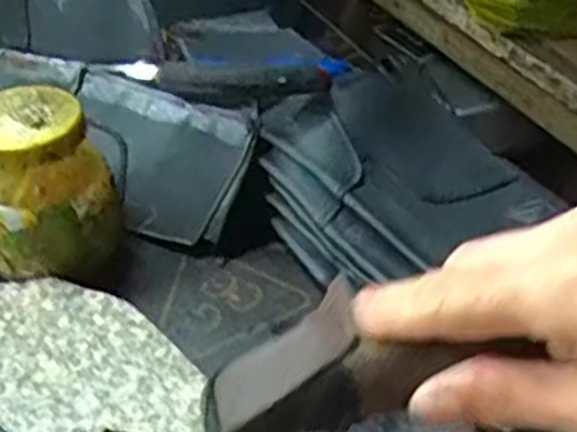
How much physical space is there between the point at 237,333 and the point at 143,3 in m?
0.237

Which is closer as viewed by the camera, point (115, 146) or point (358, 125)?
point (358, 125)

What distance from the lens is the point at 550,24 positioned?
110.2cm

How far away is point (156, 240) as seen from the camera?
452mm

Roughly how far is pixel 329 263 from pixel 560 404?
0.621 feet

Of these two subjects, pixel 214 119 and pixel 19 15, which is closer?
pixel 214 119

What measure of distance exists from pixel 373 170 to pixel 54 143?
0.154 m

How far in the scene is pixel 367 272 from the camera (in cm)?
39.2

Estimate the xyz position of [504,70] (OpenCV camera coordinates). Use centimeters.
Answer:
(31.0, -20.8, 118.6)

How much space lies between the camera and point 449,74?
1345 millimetres

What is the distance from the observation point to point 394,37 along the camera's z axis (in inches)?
58.23

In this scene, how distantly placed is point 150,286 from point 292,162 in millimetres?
100

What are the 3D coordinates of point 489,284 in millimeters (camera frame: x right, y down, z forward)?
(59, 20, 243)

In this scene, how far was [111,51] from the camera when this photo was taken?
52.7cm

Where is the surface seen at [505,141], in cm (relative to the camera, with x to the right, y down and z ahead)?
(33.8, -11.6, 128.8)

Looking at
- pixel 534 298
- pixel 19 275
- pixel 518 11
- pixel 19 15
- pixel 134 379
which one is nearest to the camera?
pixel 534 298

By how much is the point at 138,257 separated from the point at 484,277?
24.5 centimetres

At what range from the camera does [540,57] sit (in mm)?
1135

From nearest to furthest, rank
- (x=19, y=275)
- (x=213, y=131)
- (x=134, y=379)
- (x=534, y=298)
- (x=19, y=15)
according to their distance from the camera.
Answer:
(x=534, y=298) → (x=134, y=379) → (x=19, y=275) → (x=213, y=131) → (x=19, y=15)

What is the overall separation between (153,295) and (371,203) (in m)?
0.123

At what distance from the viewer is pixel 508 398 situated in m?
0.247

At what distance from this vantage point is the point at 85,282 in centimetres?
41.5

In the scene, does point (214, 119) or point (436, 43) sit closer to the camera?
point (214, 119)
